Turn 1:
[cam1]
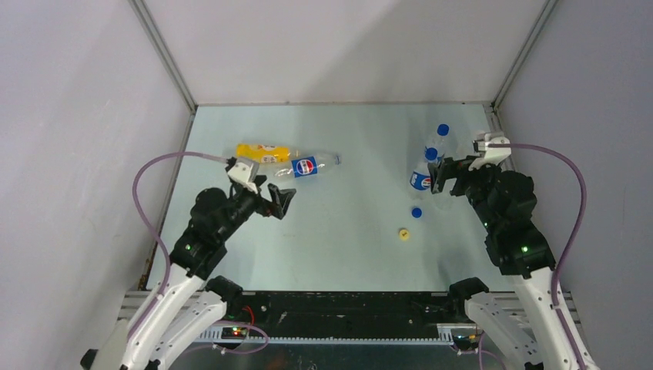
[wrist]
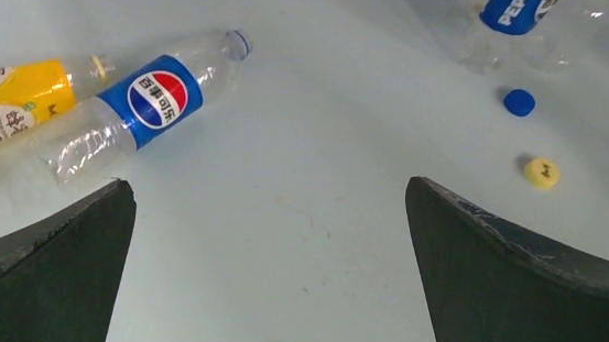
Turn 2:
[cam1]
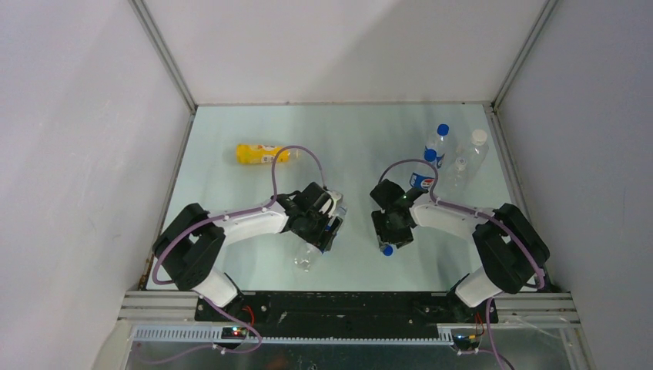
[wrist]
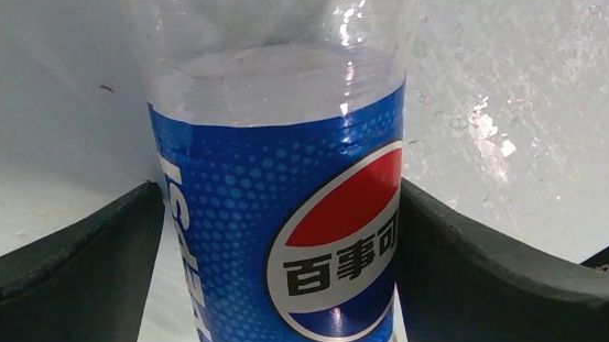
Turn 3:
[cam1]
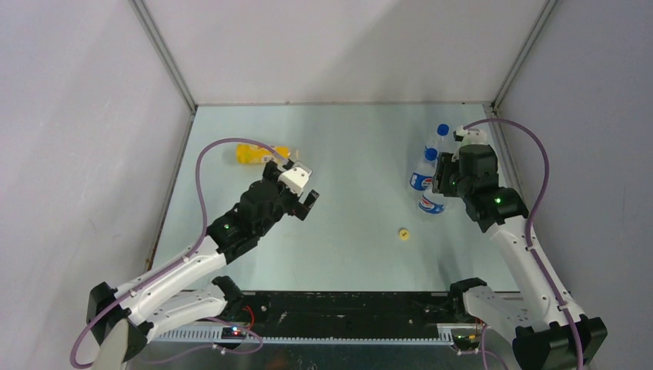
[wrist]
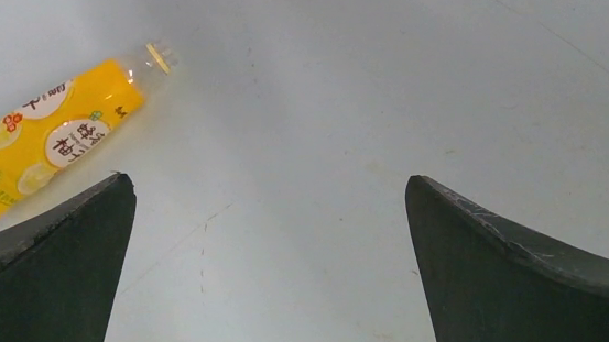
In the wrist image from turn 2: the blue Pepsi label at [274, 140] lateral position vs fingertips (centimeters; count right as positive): 0.3
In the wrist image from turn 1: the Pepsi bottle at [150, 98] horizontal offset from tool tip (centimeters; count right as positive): -10.0
